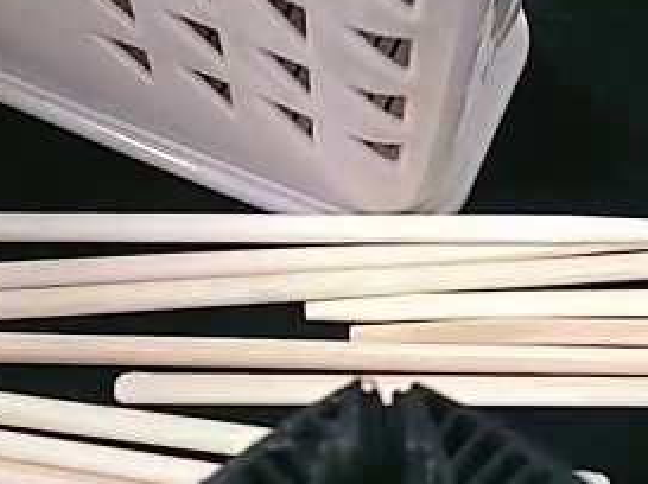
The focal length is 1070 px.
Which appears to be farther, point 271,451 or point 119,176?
point 119,176

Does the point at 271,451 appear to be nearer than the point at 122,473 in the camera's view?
Yes

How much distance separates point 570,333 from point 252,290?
0.061 meters

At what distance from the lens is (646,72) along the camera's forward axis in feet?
0.752

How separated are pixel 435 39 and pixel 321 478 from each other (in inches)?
2.72

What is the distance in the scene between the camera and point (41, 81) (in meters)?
0.221

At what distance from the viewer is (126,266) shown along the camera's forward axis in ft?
0.693

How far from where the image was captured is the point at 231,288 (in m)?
0.209

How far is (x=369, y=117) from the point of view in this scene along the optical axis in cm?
18.0

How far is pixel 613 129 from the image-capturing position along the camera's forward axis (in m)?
0.224

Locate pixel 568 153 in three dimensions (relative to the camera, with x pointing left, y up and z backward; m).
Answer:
(-0.051, 0.019, -0.222)

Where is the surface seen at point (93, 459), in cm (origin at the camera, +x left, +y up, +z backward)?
(4.0, -3.9, -19.8)

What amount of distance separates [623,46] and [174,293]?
0.361 ft

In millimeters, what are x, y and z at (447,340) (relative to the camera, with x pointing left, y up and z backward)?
(-23, -19, -203)

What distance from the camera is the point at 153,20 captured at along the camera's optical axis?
0.587ft

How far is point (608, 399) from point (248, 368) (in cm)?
6.8

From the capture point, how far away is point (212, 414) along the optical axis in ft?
0.664

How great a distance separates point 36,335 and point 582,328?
0.103 m

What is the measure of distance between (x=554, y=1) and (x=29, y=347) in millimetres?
132

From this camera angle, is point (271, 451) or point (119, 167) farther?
point (119, 167)

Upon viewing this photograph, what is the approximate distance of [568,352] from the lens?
20.1 cm
